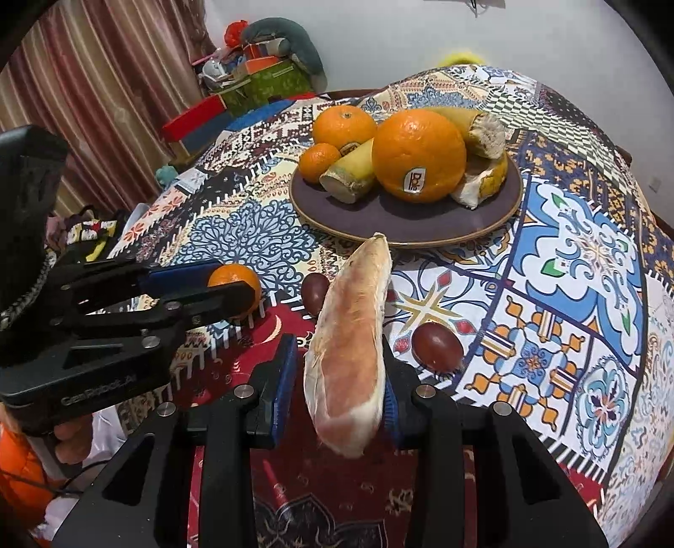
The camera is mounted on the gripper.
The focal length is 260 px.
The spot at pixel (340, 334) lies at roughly 3.7 inches from the camera.
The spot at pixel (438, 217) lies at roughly 6.3 inches from the camera.
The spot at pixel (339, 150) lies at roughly 8.1 inches from the camera.
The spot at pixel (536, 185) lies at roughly 5.9 inches from the camera.
